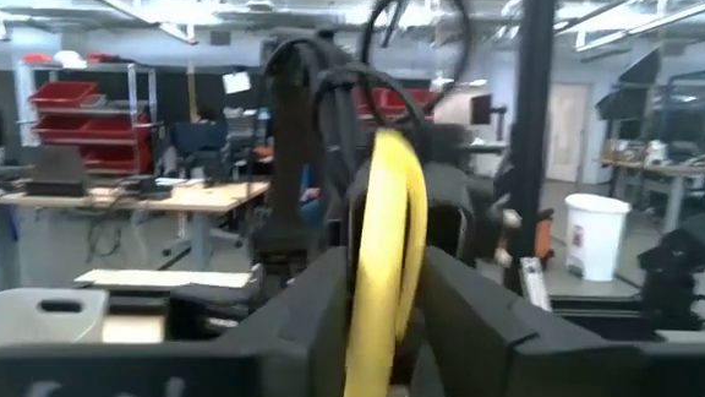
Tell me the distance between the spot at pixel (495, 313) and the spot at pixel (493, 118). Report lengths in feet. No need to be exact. 13 feet
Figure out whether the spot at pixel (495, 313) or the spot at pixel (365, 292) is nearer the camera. The spot at pixel (495, 313)
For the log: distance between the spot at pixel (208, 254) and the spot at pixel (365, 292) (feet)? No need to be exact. 8 feet
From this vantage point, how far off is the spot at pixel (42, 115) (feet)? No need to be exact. 13 feet
